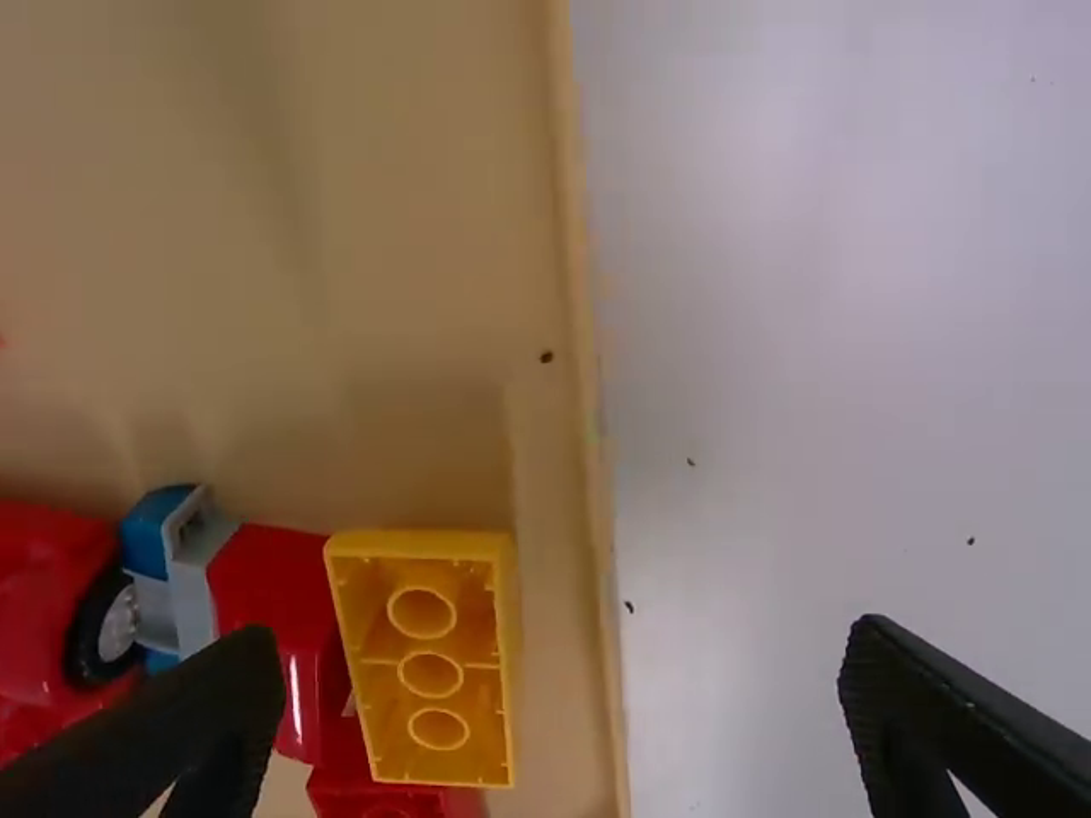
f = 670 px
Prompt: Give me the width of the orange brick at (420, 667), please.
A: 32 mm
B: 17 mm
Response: A

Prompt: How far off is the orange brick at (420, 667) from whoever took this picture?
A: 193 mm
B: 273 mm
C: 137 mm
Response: C

